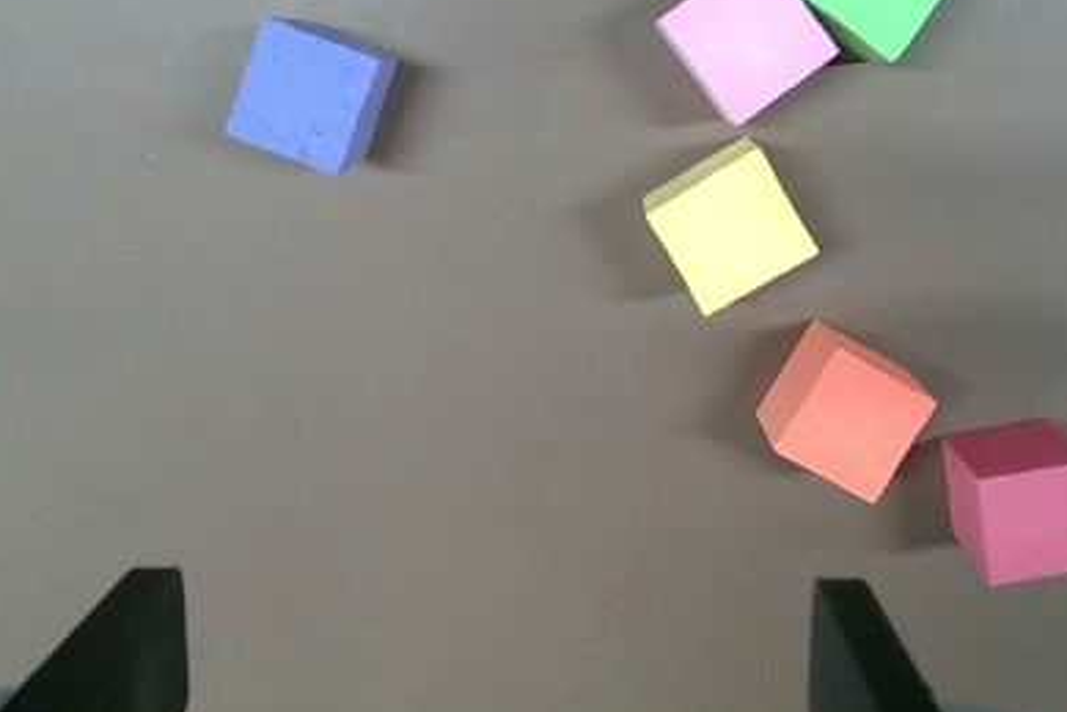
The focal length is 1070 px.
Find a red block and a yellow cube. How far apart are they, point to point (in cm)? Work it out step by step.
Red block: pixel (842, 410), depth ≈ 53.1 cm
Yellow cube: pixel (727, 221), depth ≈ 51.5 cm
Difference across the image ≈ 11.2 cm
Depth difference = 53.1 − 51.5 = 1.6 cm
Distance = √(difference across the image² + depth difference²) = √(11.2² + 1.6²) = 11.3 cm
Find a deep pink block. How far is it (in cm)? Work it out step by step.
Pixel: (1027, 493)
Opposite edges: (1014, 425), (1037, 574)
Apparent size = √((1037 − 1014)² + (574 − 425)²) = 151 px
Real size ≈ 7.8 cm
Depth = focal length × real size / apparent size = 1070 × 7.8 / 151 = 55.3 cm
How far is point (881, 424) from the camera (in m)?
0.532
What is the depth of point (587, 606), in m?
0.618
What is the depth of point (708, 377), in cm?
59.2
